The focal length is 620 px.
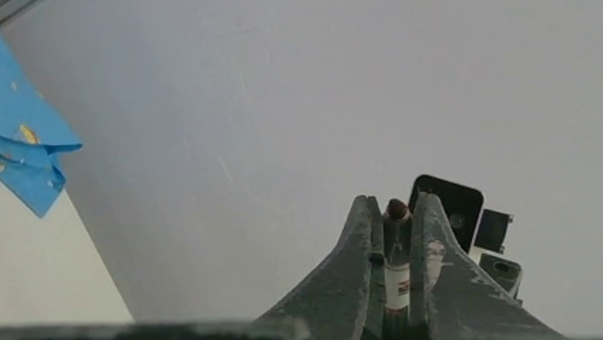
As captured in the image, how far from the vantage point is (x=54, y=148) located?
0.801 m

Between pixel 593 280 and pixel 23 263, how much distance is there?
2.055 ft

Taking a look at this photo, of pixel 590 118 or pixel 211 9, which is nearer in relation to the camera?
pixel 590 118

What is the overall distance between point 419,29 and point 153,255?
0.455 meters

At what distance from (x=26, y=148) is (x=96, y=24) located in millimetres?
220

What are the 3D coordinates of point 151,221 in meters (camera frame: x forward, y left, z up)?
(0.858, 0.190, -0.066)

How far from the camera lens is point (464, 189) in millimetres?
335

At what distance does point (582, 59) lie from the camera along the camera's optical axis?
2.336ft

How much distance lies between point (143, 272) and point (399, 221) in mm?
776

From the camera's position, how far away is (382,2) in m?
0.782

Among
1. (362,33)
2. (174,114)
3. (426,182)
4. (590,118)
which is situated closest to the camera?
(426,182)

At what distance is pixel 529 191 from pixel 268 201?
0.332m

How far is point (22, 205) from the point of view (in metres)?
0.726

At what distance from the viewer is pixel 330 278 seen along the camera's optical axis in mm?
95

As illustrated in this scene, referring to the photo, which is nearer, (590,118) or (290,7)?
(590,118)

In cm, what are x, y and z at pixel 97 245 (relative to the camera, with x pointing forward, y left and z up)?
(87.4, 26.2, -9.8)

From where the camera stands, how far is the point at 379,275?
3.72 inches

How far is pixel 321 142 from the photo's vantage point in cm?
80.0

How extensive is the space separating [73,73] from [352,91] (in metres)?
0.387

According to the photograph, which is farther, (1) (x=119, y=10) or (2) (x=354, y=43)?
(1) (x=119, y=10)

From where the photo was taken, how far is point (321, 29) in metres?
0.803

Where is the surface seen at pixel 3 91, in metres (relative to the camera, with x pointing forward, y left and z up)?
(0.756, 0.330, 0.091)

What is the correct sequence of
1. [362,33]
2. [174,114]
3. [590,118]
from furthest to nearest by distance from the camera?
[174,114]
[362,33]
[590,118]
